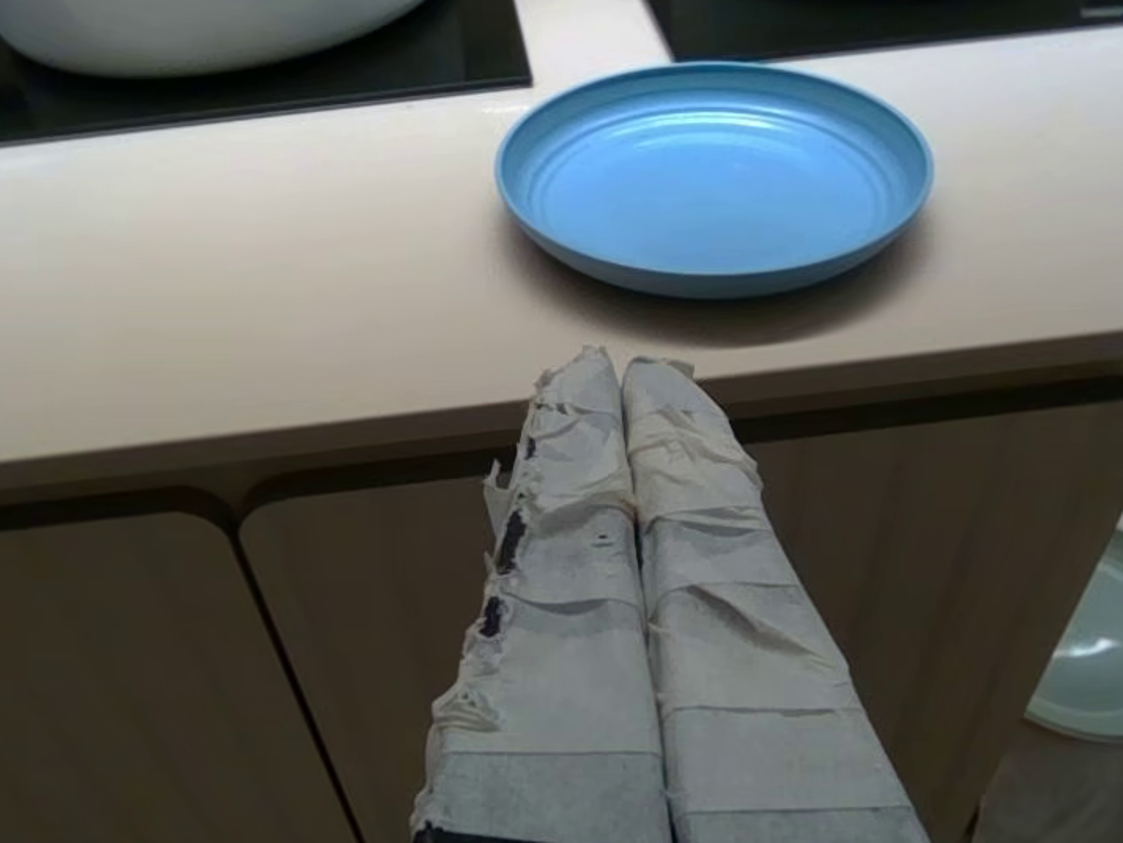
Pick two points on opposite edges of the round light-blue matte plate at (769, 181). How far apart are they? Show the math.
Real span ≈ 19.4 cm
Edge pixels: (498, 181), (931, 181)
Span in pixels = 931 − 498 = 433 px
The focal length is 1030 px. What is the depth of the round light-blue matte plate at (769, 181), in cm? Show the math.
Distance from the camera = focal length × real span / span in pixels = 1030 × 19.4 / 433 = 46.1 cm
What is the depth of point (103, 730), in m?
0.51
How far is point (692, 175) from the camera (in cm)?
50.1
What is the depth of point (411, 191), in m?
0.52
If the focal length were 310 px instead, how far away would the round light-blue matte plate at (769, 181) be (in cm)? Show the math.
Distance from the camera = focal length × real span / span in pixels = 310 × 19.4 / 433 = 13.9 cm
